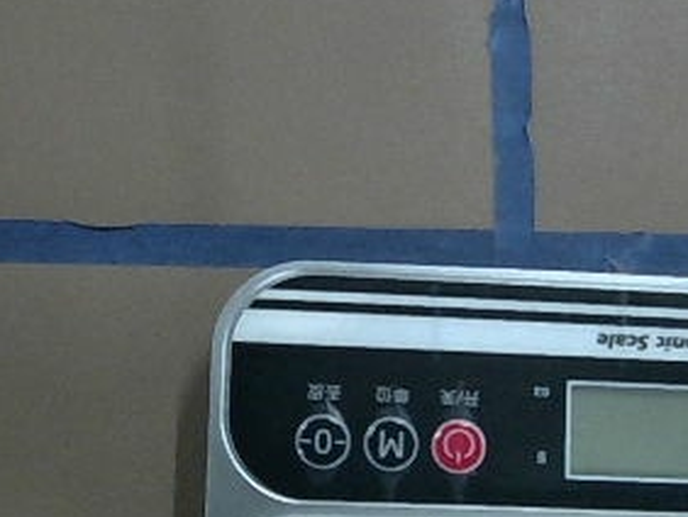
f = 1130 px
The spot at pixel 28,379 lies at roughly 257 mm from the camera.
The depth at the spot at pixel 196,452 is 257 mm.
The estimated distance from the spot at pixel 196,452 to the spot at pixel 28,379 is 41 mm.
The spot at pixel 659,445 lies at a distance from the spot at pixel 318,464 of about 74 mm.
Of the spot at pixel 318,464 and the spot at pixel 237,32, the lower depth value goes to the spot at pixel 318,464.
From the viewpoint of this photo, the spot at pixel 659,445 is 243 mm away.
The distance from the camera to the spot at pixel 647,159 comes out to 275 mm.
